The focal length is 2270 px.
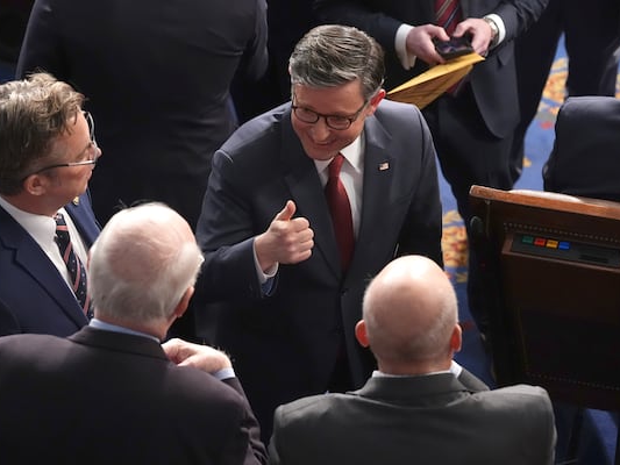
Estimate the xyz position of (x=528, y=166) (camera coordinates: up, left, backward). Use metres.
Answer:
(0.30, -0.99, -10.28)

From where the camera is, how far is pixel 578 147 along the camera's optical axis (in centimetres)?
603

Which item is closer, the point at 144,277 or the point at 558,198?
the point at 144,277

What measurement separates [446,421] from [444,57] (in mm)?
3151

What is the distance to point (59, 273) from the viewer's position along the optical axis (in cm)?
512

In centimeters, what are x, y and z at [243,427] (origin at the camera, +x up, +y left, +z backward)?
(-37, 13, -430)

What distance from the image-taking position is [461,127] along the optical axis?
7816mm

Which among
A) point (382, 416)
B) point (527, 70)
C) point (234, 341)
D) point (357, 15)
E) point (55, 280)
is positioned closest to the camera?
point (382, 416)

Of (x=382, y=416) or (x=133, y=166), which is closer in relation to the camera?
(x=382, y=416)

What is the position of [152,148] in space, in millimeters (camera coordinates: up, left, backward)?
(253, 472, -6809)

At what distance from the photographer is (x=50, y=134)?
512 centimetres

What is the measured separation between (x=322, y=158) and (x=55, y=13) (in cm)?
113

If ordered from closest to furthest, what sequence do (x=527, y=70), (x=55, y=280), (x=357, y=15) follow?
(x=55, y=280) → (x=357, y=15) → (x=527, y=70)

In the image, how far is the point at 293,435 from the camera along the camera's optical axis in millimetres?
4211

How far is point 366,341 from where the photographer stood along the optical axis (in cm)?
441

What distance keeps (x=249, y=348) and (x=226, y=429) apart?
1829 millimetres

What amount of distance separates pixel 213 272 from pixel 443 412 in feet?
5.00

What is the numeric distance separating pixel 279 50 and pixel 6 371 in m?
4.57

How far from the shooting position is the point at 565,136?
607cm

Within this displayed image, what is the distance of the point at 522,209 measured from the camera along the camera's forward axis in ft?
18.5

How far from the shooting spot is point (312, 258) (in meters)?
5.69

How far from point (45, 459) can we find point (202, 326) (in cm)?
212

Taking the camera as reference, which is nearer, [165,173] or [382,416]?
[382,416]
